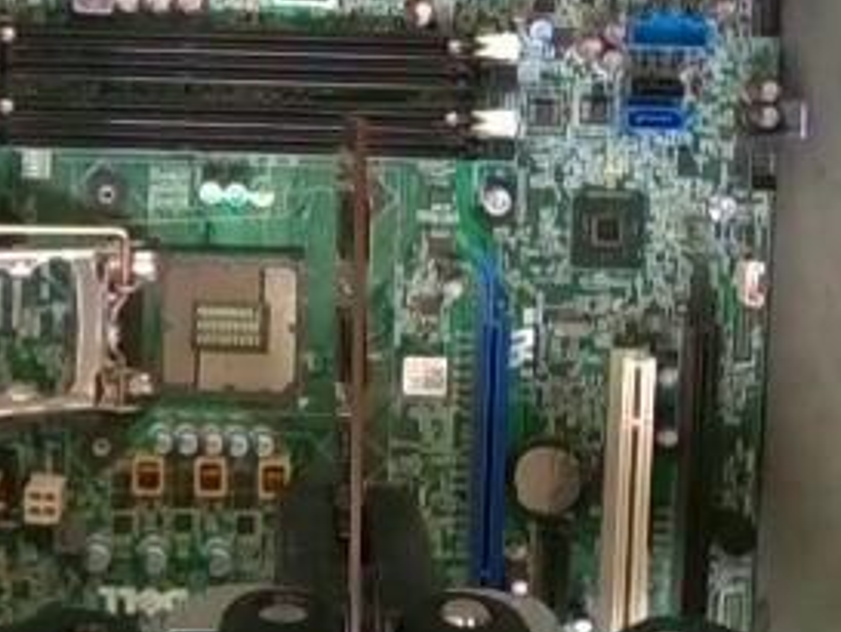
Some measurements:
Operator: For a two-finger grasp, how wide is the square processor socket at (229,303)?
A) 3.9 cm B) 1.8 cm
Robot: A
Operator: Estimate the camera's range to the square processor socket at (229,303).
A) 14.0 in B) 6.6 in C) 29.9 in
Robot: A
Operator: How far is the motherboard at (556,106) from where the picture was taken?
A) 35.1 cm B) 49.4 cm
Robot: A
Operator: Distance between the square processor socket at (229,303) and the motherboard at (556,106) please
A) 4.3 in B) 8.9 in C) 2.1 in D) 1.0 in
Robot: A
